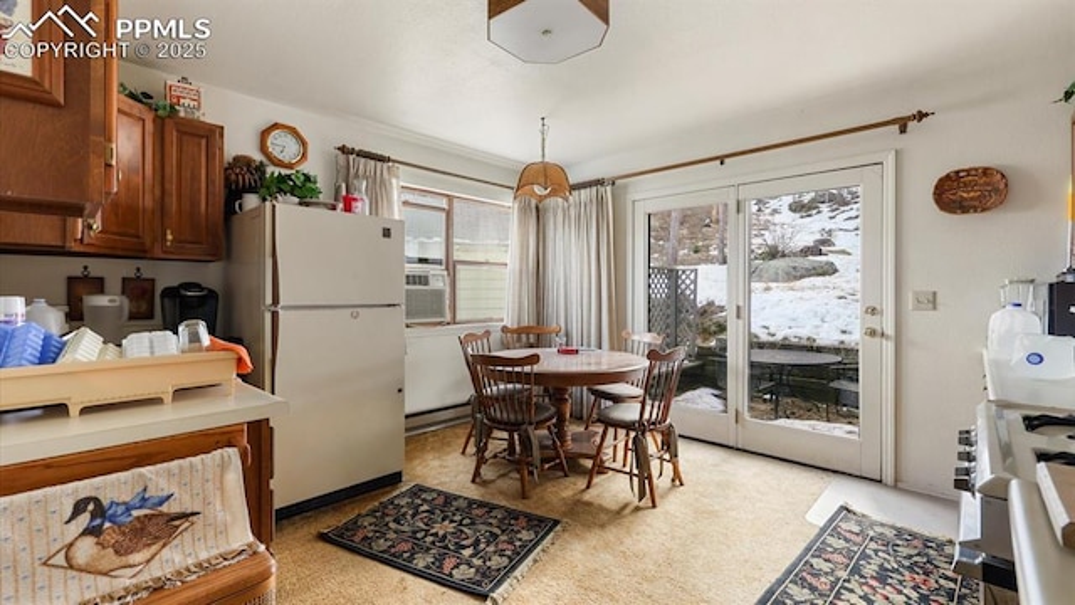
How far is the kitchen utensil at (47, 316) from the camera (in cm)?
174.8
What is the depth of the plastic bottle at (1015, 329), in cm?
220.7
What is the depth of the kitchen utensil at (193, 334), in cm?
137.5
